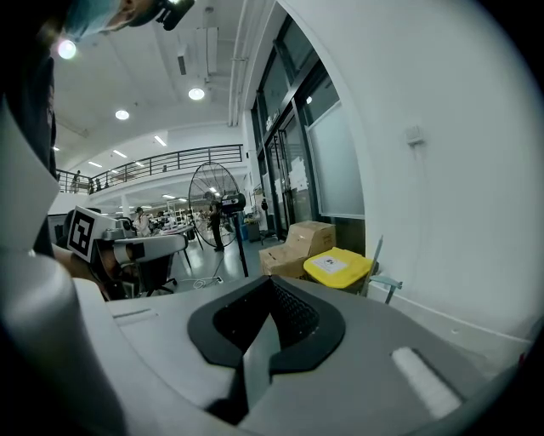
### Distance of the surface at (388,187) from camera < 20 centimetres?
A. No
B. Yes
A

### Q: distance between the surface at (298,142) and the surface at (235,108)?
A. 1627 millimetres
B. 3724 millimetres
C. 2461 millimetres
B

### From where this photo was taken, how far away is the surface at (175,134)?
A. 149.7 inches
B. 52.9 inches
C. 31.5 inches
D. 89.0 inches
A

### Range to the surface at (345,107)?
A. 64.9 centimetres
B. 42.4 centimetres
A

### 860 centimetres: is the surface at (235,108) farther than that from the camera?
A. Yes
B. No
B

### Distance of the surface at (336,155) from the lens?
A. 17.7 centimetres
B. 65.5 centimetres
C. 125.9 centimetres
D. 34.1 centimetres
C

